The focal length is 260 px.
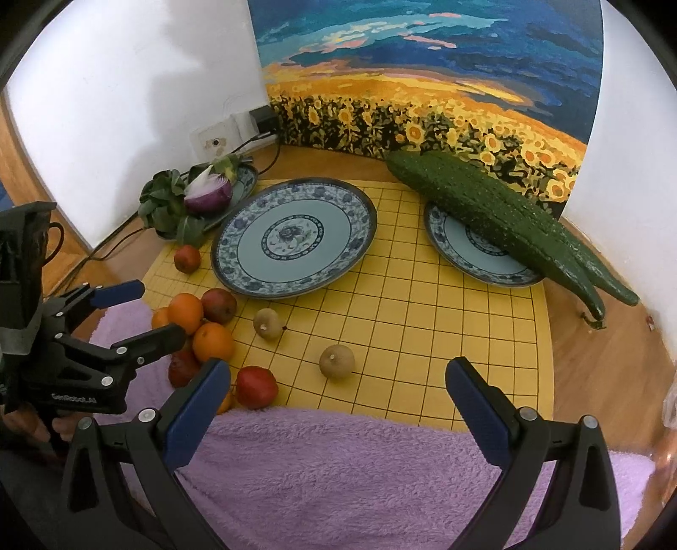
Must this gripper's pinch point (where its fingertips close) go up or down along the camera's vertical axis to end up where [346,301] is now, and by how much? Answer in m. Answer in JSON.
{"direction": "up", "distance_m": 0.022}

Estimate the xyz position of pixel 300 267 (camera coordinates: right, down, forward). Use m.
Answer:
(-0.036, -0.015, 0.240)

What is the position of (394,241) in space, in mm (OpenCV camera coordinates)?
(54, -42, 251)

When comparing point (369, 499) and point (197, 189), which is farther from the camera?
point (197, 189)

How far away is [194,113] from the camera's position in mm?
341

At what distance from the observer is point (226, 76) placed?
0.317 meters

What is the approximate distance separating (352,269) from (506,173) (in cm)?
23.0

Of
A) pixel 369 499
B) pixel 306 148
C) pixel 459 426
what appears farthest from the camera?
pixel 306 148

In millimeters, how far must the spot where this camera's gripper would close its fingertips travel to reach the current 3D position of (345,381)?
59

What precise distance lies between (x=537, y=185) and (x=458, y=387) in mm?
288

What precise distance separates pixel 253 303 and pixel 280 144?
0.368m

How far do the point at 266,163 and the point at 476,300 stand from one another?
1.272 ft

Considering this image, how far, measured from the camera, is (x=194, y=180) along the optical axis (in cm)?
28.4

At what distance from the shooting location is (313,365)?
0.619ft

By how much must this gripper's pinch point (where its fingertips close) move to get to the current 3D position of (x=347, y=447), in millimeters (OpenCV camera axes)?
(4, 68, 13)

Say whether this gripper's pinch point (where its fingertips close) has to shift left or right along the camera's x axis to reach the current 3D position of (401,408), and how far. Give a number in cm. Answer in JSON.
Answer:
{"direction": "right", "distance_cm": 4.2}

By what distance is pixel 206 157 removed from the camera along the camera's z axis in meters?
0.409

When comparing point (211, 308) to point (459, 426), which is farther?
point (211, 308)

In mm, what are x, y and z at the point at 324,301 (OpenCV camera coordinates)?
(-12, 15, 221)

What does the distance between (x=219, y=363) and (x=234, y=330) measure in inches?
4.96

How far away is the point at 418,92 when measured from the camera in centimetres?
24.4

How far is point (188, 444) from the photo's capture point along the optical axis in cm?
6.4

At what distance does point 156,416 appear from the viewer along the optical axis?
0.060 meters

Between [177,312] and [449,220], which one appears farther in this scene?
[449,220]

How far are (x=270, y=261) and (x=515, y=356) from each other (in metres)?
0.237

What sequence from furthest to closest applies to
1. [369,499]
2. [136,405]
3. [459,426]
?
1. [136,405]
2. [459,426]
3. [369,499]

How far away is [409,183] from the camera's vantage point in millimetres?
253
